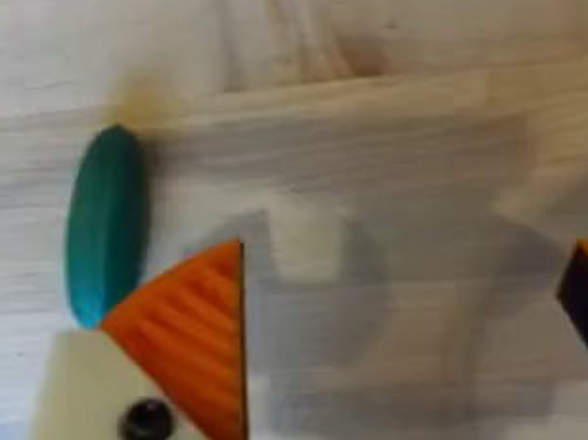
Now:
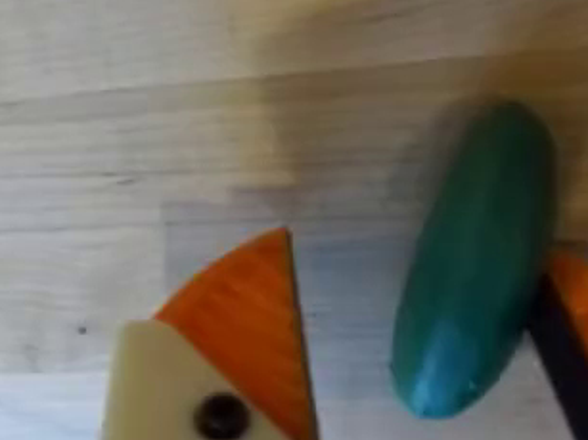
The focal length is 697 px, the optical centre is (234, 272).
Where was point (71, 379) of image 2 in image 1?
out of view
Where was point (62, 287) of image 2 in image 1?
out of view
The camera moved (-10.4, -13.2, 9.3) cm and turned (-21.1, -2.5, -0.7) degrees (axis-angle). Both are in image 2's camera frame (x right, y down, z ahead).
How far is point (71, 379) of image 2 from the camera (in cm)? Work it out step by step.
Same point in image 1: out of view, so can't triangulate
Depth by eye ~ 23.3 cm
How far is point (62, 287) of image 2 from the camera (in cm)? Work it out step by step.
Same point in image 1: out of view, so can't triangulate
Depth by eye ~ 22.0 cm
